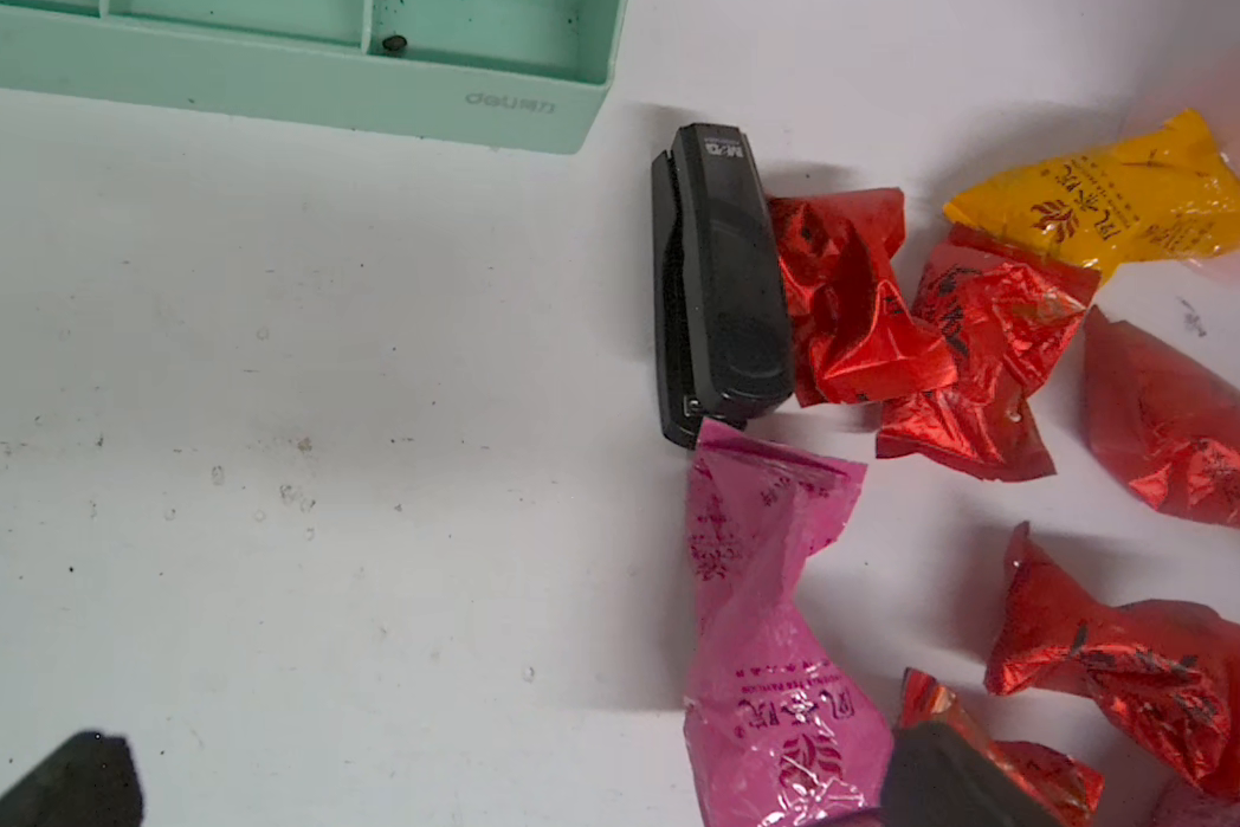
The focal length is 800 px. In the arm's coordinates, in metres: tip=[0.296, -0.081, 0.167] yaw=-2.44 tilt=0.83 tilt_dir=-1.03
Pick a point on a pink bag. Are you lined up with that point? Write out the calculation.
Pink bag: pixel (763, 657)
Going straight down, the gripper lands at: (427, 676)
Error right in the picture ≈ 0.082 m
Error up in the picture ≈ 0.008 m
Picture right, in the arm's axes = (cos(yaw), sin(yaw)) = (cos(-2.44), sin(-2.44)) = (-0.764, -0.645)
Picture up, in the arm's axes = (-sin(yaw), cos(yaw)) = (0.645, -0.764)
Move = error right × picture right + error up × picture up = 0.082 × (-0.764, -0.645) + 0.008 × (0.645, -0.764) = (-0.057, -0.059) m
Goal = tip + move = (0.296, -0.081) + (-0.057, -0.059) = (0.239, -0.140) m
Length of the move = √((-0.057)² + (-0.059)²) = 0.082 m
Lined up (within 0.02 m)? 0.082 ≥ 0.02, so no
